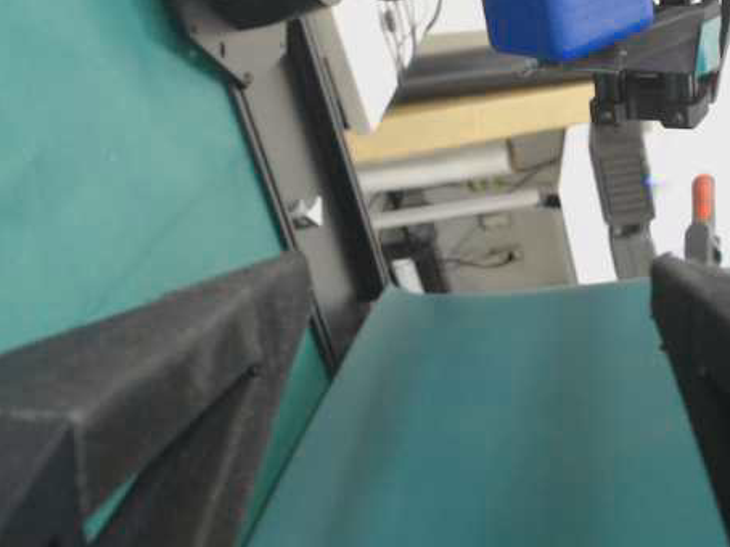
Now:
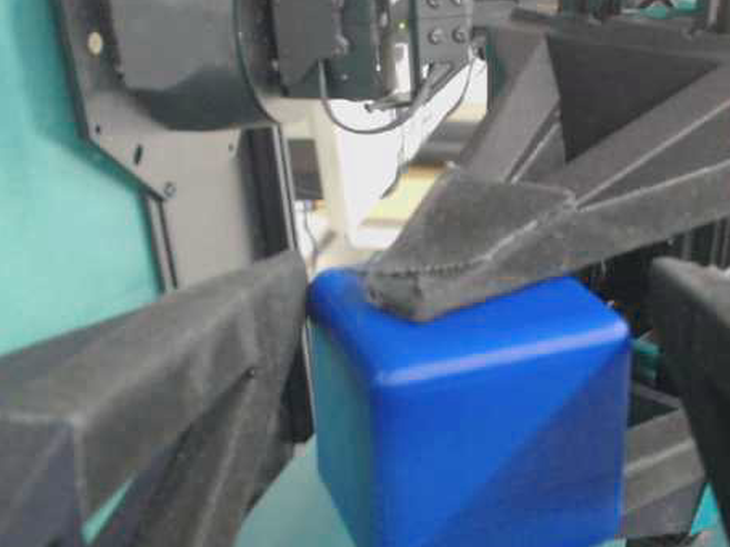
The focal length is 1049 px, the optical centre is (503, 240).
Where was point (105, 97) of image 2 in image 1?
[192, 4]
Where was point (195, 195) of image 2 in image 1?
[262, 88]
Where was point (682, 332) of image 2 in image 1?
on the gripper
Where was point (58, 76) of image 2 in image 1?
out of view
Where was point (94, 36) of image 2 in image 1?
out of view
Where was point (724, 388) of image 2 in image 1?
on the gripper
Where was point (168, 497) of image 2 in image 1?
on the gripper
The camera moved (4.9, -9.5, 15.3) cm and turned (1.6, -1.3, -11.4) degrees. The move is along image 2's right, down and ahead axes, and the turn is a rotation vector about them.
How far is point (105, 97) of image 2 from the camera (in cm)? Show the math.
Match in image 1: (192, 4)
Lens distortion: small
With the camera's turn undone = (192, 4) rotated by (-1.6, 1.3, 11.4) degrees = (269, -18)
Disparity in x = 269 - 105 = 164 px
Pixels from centre = 269 - 503 = -234 px
Depth = (focal length · move right - pixels from centre · move ahead) / disparity = (1049 · 4.9 - (-234) · 15.3) / 164 = (5140.1 - (-3580.2)) / 164 = 8720.3 / 164 = 53.2 cm
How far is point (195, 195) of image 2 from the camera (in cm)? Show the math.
Match in image 1: (262, 88)
Lens distortion: small
With the camera's turn undone = (262, 88) rotated by (-1.6, 1.3, 11.4) degrees = (319, 76)
Disparity in x = 319 - 195 = 124 px
Pixels from centre = 319 - 503 = -184 px
Depth = (focal length · move right - pixels from centre · move ahead) / disparity = (1049 · 4.9 - (-184) · 15.3) / 124 = (5140.1 - (-2815.2)) / 124 = 7955.3 / 124 = 64.2 cm
